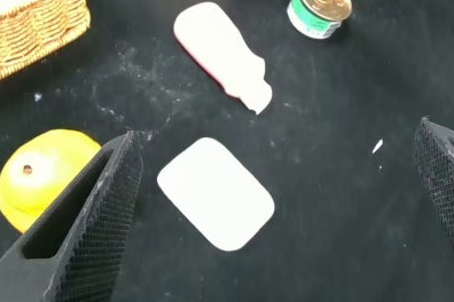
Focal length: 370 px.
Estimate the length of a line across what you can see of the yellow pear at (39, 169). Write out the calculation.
Real size: about 6.5 cm
Endpoints: (1, 212), (74, 131)
Size in pixels = sqrt((74 - 1)^2 + (212 - 131)^2) = 109 px
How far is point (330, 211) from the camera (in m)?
0.338
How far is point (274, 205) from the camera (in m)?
0.323
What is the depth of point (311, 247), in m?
0.317
